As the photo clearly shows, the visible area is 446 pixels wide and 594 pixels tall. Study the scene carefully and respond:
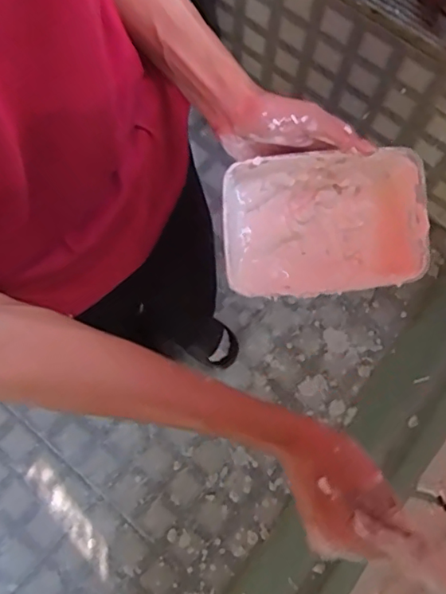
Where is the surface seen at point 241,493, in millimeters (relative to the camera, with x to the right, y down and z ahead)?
(48, 496, 1370)

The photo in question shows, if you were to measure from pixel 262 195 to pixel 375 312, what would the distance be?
1.075 metres

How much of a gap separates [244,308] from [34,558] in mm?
817

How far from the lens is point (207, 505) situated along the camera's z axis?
4.459ft

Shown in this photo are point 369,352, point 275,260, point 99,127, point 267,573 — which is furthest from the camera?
point 369,352

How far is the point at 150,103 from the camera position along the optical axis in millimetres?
473

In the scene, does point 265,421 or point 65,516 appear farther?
point 65,516

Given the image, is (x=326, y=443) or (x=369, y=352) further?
(x=369, y=352)

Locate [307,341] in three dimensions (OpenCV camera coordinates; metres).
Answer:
(0.229, 0.120, 1.470)

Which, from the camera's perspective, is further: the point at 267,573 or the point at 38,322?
the point at 267,573

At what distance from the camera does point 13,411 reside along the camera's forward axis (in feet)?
4.642

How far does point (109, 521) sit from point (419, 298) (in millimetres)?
1000

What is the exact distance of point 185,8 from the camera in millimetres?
431

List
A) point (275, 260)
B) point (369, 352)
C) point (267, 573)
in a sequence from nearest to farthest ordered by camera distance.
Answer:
point (275, 260), point (267, 573), point (369, 352)

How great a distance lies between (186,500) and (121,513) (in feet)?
0.548

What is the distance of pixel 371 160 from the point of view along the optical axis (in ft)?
1.538

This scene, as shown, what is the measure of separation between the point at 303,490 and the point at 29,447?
115.6 cm

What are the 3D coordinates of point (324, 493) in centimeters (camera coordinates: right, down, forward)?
(7.4, 14.2, 39.3)

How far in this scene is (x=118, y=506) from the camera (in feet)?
4.476

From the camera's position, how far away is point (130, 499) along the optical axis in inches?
53.76

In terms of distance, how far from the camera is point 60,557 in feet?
4.379

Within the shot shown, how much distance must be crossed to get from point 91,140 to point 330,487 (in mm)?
302

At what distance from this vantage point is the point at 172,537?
133.9 centimetres
